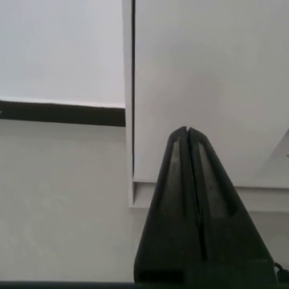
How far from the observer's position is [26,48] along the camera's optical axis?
489 millimetres

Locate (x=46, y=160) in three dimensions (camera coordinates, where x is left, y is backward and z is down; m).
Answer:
(0.206, -0.565, 0.033)

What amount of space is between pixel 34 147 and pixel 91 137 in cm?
12.1

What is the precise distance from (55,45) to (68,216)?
1.027 feet

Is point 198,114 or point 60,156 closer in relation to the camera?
point 198,114

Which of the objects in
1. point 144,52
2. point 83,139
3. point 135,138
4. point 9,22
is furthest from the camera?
point 83,139

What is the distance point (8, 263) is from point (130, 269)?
0.673 feet

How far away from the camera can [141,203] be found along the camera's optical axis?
1.656 ft

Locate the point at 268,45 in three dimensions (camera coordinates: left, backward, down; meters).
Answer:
(-0.112, -0.229, -0.090)

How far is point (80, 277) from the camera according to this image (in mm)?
445

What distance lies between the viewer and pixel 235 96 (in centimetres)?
27.8

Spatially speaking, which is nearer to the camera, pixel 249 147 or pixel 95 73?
pixel 249 147

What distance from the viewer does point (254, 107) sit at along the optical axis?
0.289 m

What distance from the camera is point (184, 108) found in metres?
0.294

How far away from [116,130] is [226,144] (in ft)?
1.060

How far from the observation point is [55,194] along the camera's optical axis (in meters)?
0.526

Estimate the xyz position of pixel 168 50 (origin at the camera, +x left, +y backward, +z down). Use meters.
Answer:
(-0.022, -0.238, -0.086)

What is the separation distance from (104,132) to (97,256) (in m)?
0.267

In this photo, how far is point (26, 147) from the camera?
580mm

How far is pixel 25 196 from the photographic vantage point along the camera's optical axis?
1.712 ft

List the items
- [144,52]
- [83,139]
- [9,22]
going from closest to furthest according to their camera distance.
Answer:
[144,52] < [9,22] < [83,139]

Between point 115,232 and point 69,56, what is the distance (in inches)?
13.19
